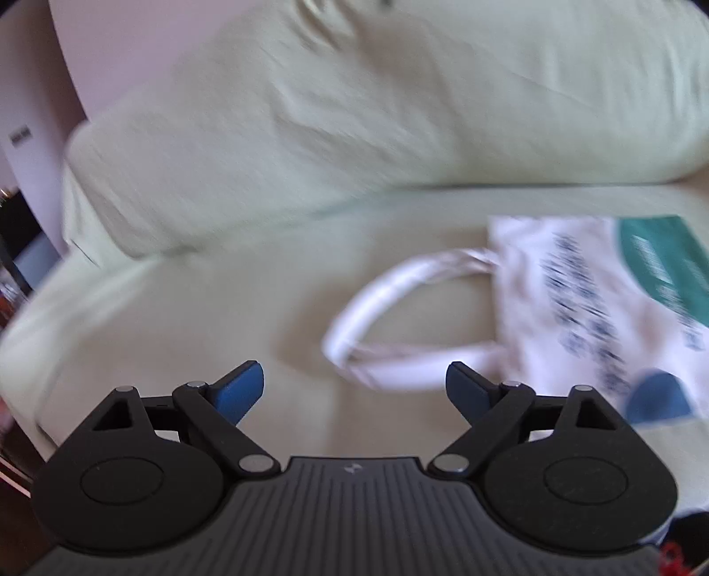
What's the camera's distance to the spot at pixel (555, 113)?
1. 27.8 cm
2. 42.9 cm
2
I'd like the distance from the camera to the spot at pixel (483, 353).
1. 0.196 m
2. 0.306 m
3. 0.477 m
2
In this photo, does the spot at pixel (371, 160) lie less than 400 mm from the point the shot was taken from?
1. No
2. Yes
1
